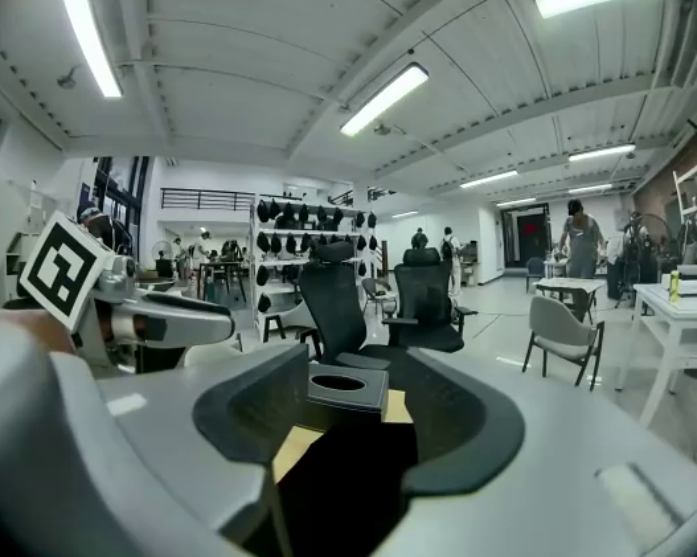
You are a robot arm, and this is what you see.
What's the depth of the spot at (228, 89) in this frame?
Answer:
Approx. 137.2 cm.
